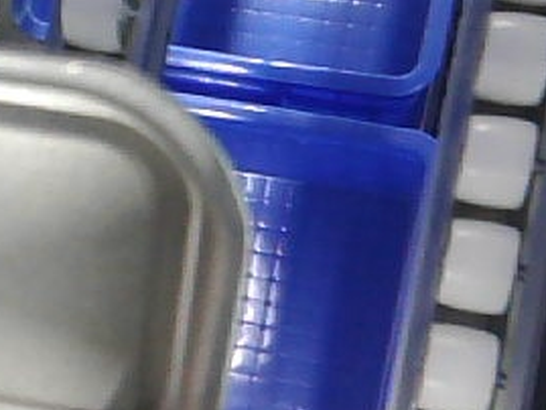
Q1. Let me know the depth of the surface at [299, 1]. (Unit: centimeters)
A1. 90.9 centimeters

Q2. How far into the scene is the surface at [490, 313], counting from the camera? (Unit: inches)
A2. 12.8 inches

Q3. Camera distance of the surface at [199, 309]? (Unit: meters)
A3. 0.132 meters

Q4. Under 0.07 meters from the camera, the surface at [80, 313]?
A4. no

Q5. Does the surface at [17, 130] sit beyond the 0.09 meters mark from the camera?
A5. yes

